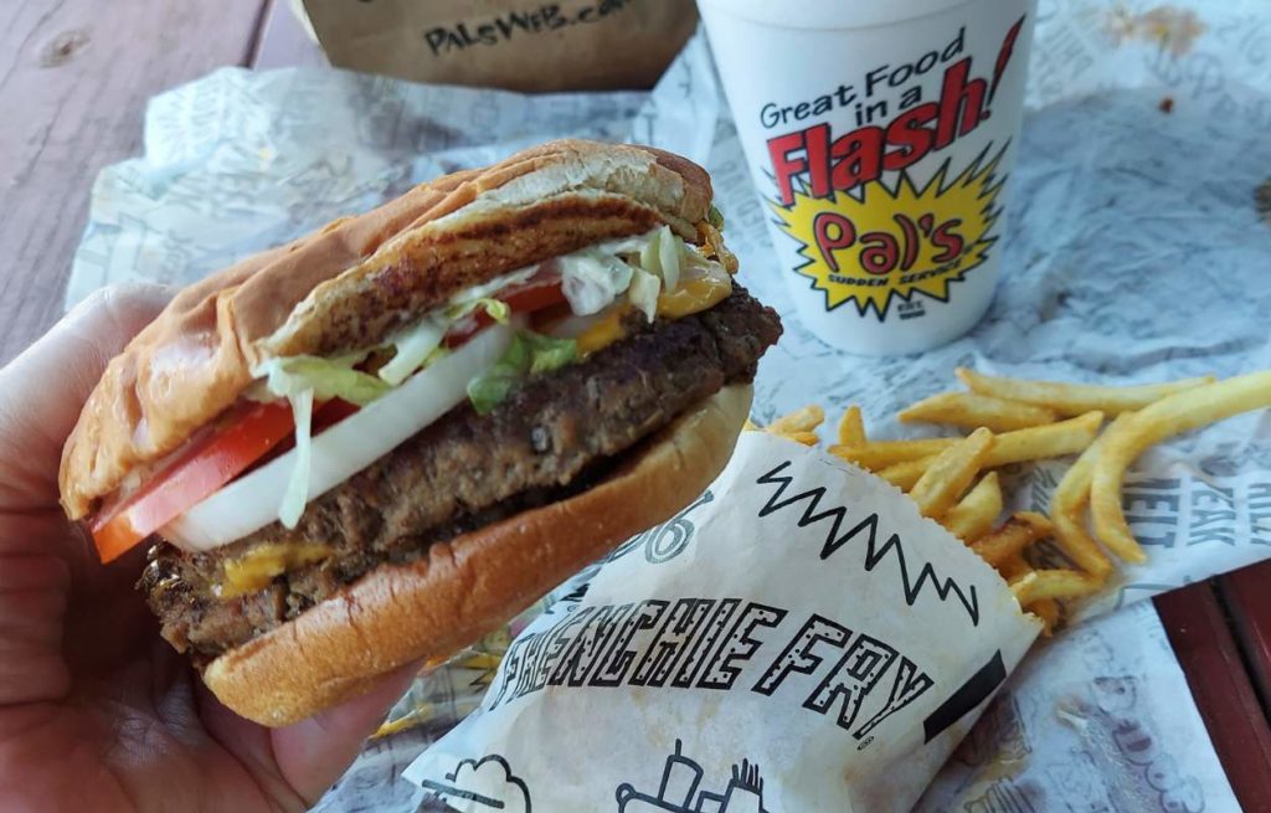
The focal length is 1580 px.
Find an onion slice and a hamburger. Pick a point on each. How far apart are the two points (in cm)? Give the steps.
Onion slice: pixel (339, 447), depth: about 25.1 cm
Hamburger: pixel (421, 416), depth: about 25.5 cm
Difference across the image: about 1.3 cm
Depth difference = 25.5 - 25.1 = 0.4 cm
Distance = sqrt(difference across the image^2 + depth difference^2) = sqrt(1.3^2 + 0.4^2) = 1.4 cm
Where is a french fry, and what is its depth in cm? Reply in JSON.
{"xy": [1001, 449], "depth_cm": 33.7}
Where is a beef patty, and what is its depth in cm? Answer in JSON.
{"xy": [472, 474], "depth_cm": 25.4}
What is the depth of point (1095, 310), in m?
0.395
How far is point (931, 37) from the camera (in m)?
0.325
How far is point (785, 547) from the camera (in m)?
0.312
